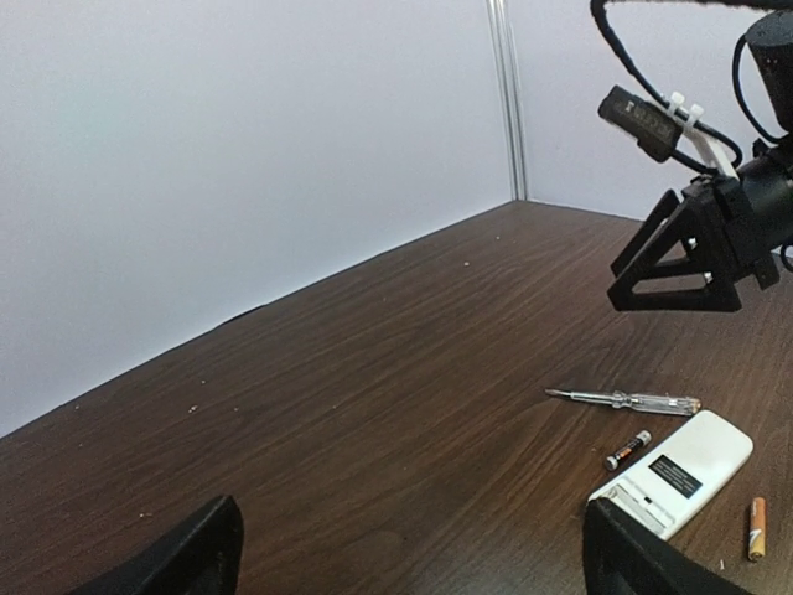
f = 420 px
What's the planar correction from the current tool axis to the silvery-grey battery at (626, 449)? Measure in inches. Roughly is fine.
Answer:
You'd move 6 inches to the right and 4 inches down.
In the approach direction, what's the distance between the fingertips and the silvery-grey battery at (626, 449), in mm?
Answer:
Approx. 131 millimeters.
